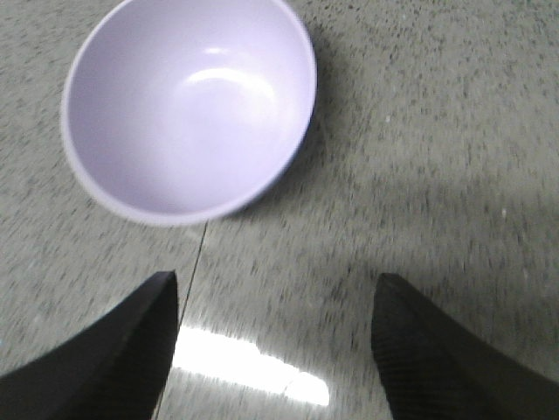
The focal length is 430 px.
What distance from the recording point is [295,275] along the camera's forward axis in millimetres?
250

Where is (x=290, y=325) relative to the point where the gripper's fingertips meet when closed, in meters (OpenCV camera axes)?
(0.006, 0.042, 0.123)

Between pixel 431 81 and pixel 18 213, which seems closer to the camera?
pixel 431 81

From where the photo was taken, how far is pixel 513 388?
6.8cm

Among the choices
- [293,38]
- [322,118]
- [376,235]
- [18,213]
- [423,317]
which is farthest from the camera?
[18,213]

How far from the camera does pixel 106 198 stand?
21.5 cm

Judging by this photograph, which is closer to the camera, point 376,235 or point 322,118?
point 376,235

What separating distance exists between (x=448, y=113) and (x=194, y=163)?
15.5 cm

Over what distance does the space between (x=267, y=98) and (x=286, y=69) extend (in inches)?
0.98

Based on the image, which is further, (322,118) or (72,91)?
(322,118)

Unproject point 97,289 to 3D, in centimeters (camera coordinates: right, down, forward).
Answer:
(-11.1, 5.6, 26.7)

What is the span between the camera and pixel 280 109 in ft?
0.836

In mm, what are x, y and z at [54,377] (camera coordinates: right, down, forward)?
(-35, 28, 68)

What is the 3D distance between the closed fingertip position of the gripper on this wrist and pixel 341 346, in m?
0.132

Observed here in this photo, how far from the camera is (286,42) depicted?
23.5cm

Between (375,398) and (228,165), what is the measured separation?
0.498 ft

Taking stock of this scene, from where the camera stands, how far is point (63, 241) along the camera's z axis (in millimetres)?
279

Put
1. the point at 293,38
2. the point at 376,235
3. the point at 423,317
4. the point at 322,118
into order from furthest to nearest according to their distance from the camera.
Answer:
the point at 322,118 > the point at 376,235 > the point at 293,38 > the point at 423,317

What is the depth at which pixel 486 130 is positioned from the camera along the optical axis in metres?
0.252

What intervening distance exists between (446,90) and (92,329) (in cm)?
24.1

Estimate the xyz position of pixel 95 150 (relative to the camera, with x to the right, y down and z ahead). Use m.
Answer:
(-0.099, -0.025, 0.235)

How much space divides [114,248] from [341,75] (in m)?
0.178

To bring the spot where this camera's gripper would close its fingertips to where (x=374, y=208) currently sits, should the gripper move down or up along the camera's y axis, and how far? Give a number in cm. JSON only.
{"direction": "up", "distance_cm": 2.3}

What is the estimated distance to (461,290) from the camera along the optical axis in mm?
233

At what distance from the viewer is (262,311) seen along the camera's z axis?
248mm

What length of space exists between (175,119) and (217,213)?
0.098 m

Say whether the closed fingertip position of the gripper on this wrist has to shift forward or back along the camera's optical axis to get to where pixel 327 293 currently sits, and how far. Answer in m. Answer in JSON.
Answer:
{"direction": "forward", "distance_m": 0.124}
